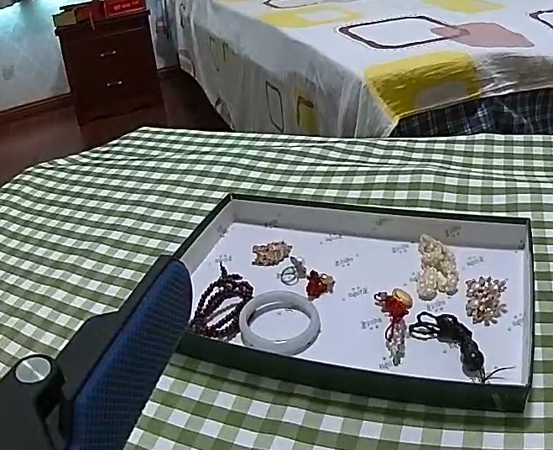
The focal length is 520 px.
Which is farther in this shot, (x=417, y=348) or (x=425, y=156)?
(x=425, y=156)

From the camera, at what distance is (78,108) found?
2.328 meters

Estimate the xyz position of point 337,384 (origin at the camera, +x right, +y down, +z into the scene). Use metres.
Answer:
(0.041, 0.122, 0.379)

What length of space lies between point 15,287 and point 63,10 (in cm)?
200.1

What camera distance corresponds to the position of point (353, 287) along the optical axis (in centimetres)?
48.3

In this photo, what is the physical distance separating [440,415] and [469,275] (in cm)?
16.1

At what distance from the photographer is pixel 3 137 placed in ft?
7.806

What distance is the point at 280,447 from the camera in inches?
13.84

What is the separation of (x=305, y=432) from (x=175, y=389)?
0.374ft

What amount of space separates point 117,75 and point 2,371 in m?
2.099

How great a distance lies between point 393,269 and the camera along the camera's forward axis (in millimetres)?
493

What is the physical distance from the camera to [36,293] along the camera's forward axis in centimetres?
53.2

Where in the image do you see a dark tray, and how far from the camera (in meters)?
(352, 379), 0.365 meters

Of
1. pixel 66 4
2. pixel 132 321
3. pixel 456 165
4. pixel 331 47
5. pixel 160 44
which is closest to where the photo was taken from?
pixel 132 321

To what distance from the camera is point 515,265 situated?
0.460 m

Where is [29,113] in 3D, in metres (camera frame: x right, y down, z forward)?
(-1.370, -0.526, 2.557)

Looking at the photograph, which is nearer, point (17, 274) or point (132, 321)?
point (132, 321)

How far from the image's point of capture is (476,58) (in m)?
0.822
